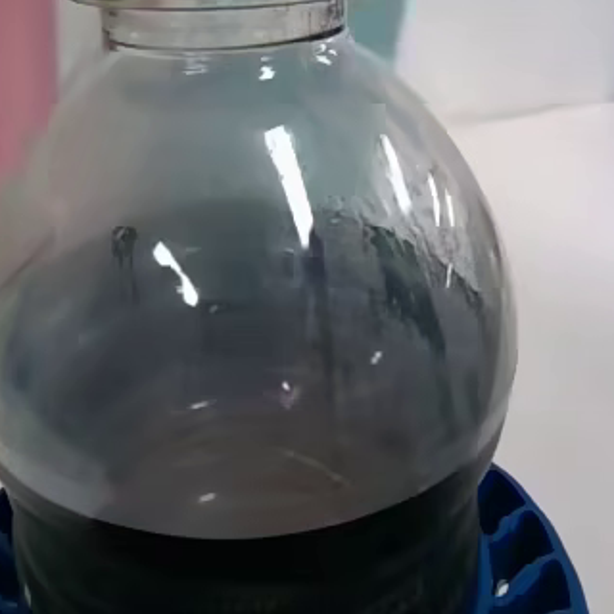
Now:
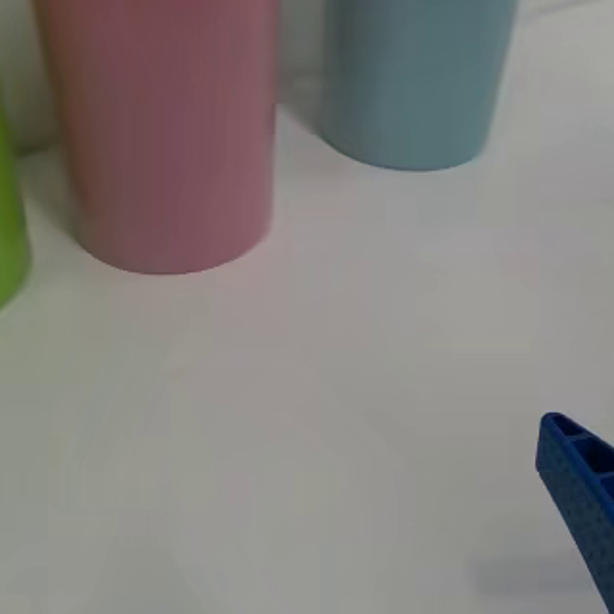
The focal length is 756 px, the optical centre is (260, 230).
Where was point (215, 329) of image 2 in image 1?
out of view
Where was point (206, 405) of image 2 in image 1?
out of view
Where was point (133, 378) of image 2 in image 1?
out of view
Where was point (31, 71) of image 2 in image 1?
out of view
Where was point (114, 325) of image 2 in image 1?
out of view
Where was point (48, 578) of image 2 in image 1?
out of view
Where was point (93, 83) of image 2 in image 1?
out of view
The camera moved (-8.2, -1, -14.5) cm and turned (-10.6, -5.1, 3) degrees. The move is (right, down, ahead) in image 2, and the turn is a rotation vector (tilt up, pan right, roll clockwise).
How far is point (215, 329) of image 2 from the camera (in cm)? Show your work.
In image 1: out of view, so can't triangulate
Depth ~ 47.5 cm
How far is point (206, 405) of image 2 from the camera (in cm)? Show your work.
In image 1: out of view, so can't triangulate
Depth ~ 42.4 cm
